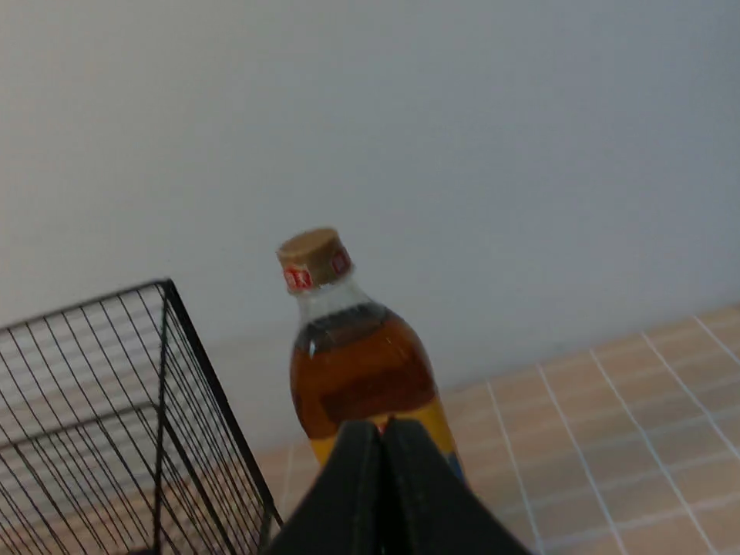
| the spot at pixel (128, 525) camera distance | 64.3 centimeters |
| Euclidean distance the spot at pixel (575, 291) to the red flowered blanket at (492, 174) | not found |
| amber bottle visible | yep |
